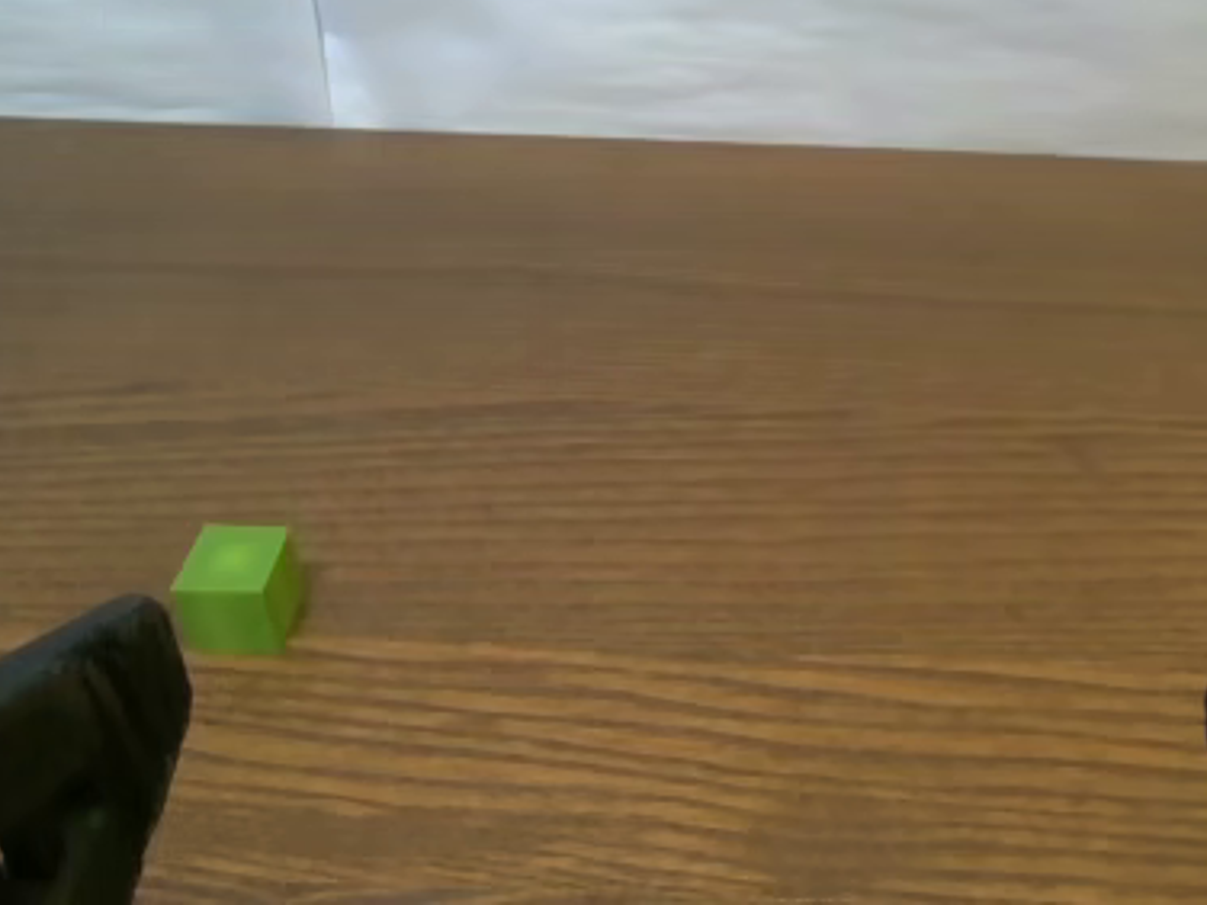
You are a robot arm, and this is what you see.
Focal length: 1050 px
how far away is the green cube from the camera in this shot
(Unit: m) ~0.295 metres
Compared to 0.02 metres, is the green cube wider? (Y/N) Y
